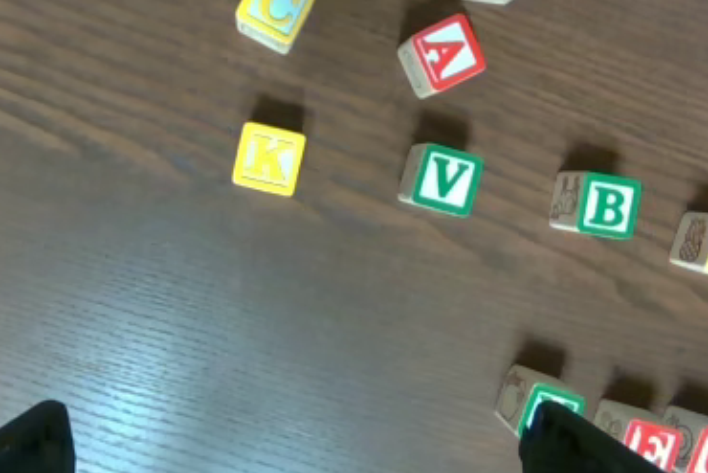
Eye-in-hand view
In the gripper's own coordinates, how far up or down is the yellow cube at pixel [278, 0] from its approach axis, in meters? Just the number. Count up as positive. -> 0.036
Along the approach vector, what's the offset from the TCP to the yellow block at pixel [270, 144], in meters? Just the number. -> 0.210
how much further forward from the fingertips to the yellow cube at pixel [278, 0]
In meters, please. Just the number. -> 0.235
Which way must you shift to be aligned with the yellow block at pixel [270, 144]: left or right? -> left
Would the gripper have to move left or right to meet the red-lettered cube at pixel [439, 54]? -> right
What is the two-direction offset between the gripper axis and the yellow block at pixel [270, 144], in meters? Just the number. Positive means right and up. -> [-0.011, -0.026]
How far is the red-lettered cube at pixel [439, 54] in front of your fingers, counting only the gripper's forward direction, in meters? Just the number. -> 0.231
